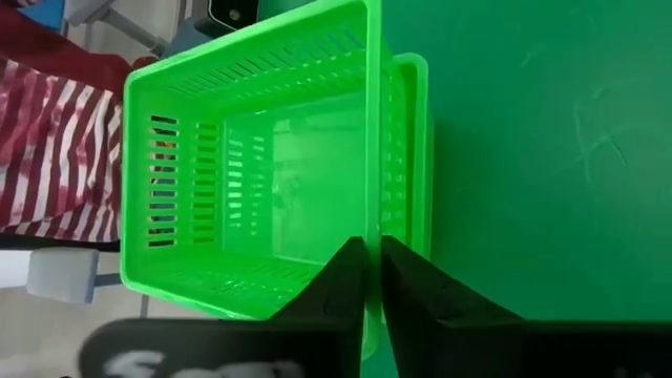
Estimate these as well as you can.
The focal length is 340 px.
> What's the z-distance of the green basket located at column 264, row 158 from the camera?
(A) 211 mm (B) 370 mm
A
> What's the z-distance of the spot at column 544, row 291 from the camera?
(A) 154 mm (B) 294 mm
A
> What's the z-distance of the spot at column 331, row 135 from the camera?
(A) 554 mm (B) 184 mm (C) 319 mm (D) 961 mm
B
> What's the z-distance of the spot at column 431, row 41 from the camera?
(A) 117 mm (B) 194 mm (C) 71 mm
B
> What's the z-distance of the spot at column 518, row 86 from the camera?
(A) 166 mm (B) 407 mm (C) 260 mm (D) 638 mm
A
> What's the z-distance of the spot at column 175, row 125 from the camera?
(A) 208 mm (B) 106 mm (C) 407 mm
A
